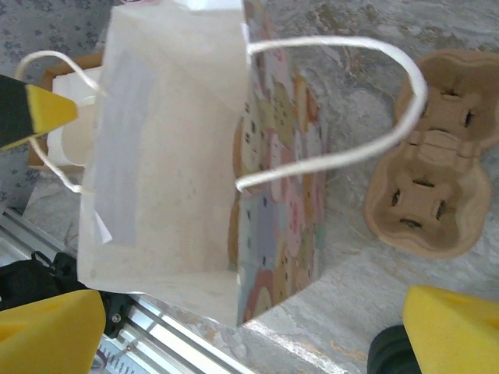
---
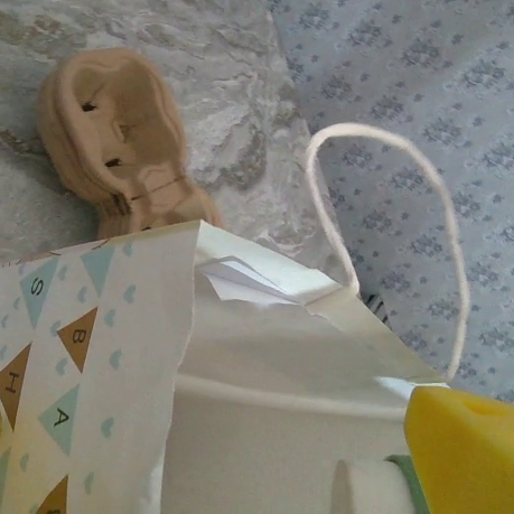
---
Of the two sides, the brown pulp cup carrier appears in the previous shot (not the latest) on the right.
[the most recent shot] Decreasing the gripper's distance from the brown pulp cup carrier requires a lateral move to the left.
